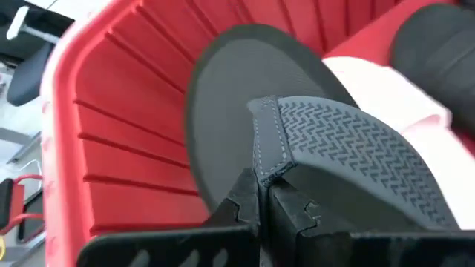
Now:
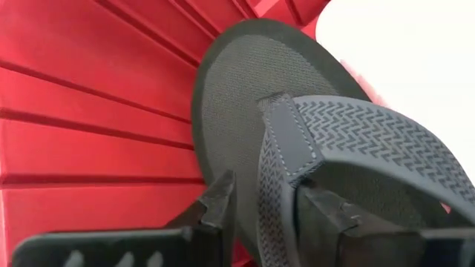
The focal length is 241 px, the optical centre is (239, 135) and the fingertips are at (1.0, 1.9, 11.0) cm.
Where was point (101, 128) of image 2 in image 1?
[124, 146]
